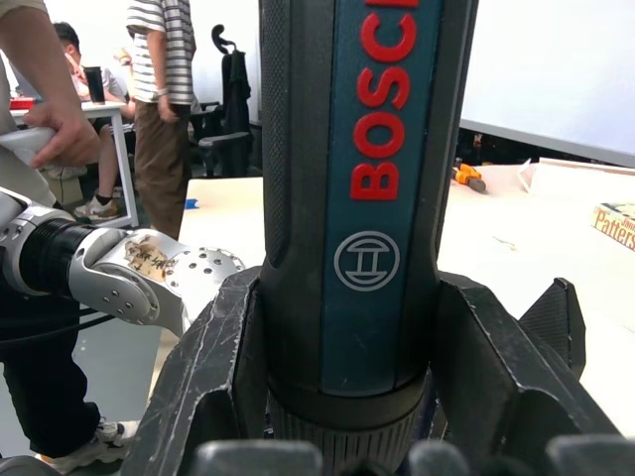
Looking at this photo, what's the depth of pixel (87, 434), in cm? 91.3
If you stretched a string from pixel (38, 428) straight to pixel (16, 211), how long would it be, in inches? 31.9
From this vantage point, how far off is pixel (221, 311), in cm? 7.1
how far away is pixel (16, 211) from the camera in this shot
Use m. 0.272
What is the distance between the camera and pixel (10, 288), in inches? 11.6
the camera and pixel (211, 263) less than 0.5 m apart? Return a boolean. true
